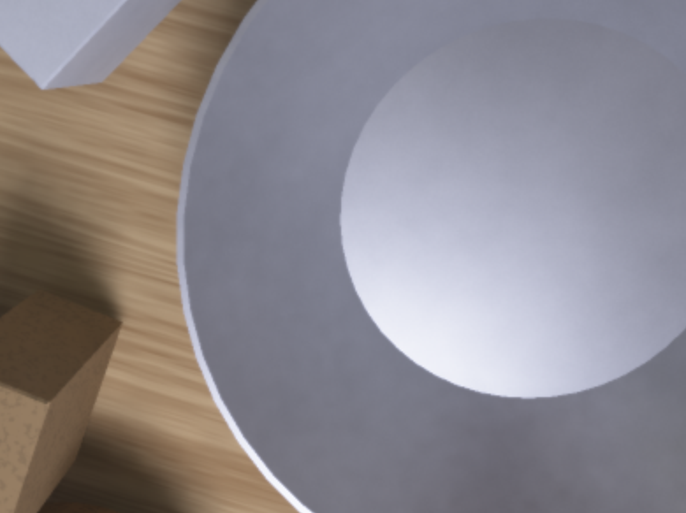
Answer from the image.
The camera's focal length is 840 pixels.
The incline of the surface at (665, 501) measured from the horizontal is 53°.
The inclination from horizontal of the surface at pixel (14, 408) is 0°.
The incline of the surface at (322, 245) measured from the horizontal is 53°.
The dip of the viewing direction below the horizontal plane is 76°.
